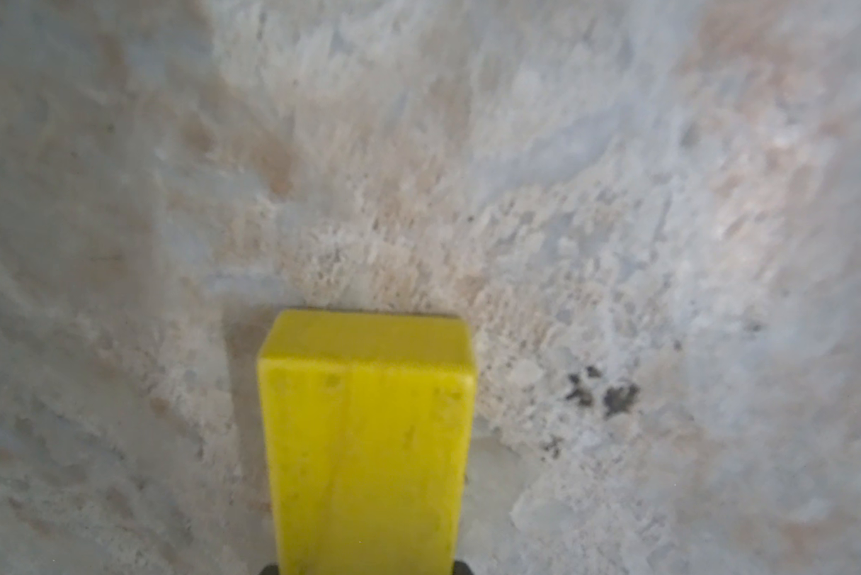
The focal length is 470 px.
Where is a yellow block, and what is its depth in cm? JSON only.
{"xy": [366, 381], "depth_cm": 6.4}
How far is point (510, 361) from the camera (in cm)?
7.2
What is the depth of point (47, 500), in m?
0.097
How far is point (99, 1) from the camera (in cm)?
5.7
